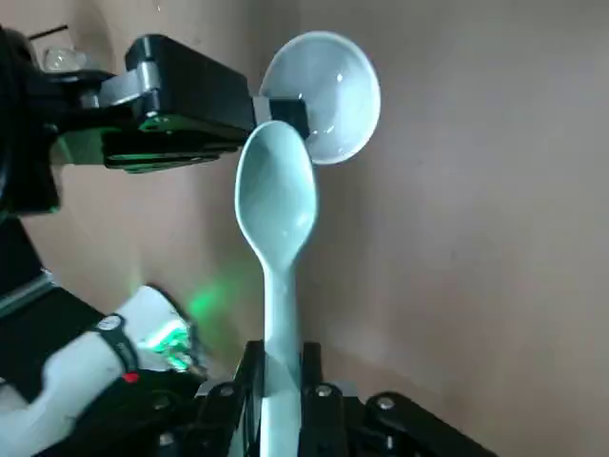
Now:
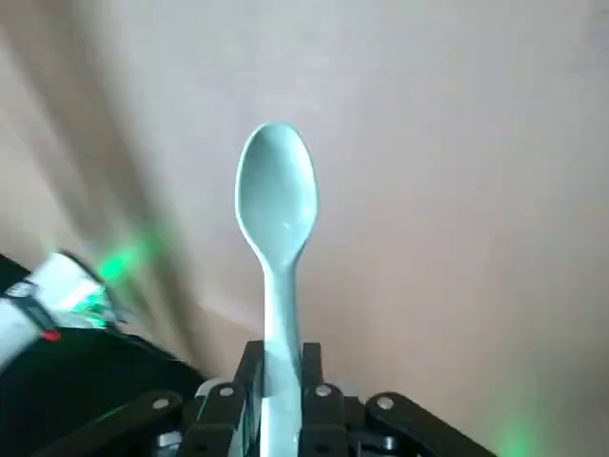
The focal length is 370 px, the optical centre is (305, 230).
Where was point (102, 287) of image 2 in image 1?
[187, 324]
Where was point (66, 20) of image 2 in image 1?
[273, 16]
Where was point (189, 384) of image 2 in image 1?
hidden
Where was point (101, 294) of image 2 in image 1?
[184, 333]
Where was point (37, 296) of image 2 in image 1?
[124, 331]
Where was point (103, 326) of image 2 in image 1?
[184, 369]
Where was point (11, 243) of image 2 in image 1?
[80, 276]
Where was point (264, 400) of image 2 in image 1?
moved
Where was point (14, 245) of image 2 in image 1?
[83, 278]
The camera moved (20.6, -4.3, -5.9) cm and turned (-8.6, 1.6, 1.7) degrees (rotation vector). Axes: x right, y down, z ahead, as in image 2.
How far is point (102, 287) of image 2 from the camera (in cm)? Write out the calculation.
In image 1: (187, 324)
Lens distortion: small
Without the rotation = (187, 324) rotated by (8.6, -1.6, -1.7) degrees = (181, 271)
Parallax in x = 181 - 102 = 79 px
Pixels from centre = 181 - 305 = -124 px
Depth = (focal length * move right - pixels from centre * move ahead) / parallax = (370 * 20.6 - (-124) * (-5.9)) / 79 = (7622 - 731.6) / 79 = 6890.4 / 79 = 87.2 cm
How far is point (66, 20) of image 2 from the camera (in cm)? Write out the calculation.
In image 1: (273, 16)
Lens distortion: small
Without the rotation = (273, 16) rotated by (8.6, -1.6, -1.7) degrees = (251, -65)
Parallax in x = 251 - 66 = 185 px
Pixels from centre = 251 - 305 = -54 px
Depth = (focal length * move right - pixels from centre * move ahead) / parallax = (370 * 20.6 - (-54) * (-5.9)) / 185 = (7622 - 318.6) / 185 = 7303.4 / 185 = 39.5 cm
